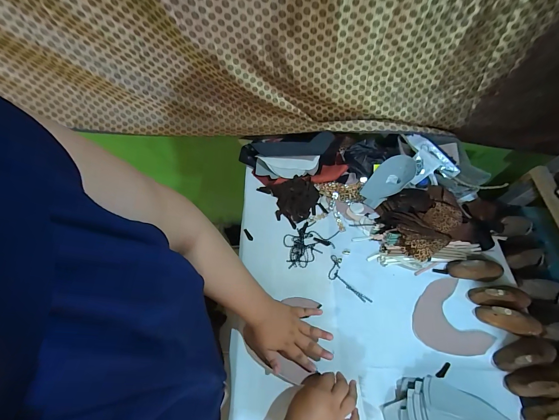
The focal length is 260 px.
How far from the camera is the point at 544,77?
66.3 cm

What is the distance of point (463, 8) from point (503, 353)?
0.731 meters

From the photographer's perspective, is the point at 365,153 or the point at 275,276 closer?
the point at 275,276

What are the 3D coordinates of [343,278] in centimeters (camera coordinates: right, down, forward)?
(15.5, 16.6, 64.4)

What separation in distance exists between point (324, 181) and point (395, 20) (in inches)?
15.88

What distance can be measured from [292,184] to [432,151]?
1.381 feet

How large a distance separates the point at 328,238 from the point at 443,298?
0.306m

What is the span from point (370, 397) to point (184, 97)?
906 millimetres

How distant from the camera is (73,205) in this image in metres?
0.196

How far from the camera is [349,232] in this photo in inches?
27.67

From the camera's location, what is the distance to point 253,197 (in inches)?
29.27

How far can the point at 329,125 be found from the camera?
80.9cm

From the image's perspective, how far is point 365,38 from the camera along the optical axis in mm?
627

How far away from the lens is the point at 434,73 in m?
0.687

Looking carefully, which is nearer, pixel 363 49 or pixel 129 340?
pixel 129 340

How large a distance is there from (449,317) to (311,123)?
2.137 ft

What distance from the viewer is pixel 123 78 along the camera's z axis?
2.482 feet

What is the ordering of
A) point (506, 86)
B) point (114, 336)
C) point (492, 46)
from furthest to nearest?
point (506, 86), point (492, 46), point (114, 336)

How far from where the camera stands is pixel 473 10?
0.556 meters

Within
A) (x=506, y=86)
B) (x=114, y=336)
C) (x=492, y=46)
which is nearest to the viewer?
(x=114, y=336)

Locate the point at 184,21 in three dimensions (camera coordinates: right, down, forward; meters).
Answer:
(-0.215, -0.425, 0.596)

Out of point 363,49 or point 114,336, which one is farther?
point 363,49

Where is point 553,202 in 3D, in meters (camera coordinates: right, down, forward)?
(0.688, -0.018, 0.663)
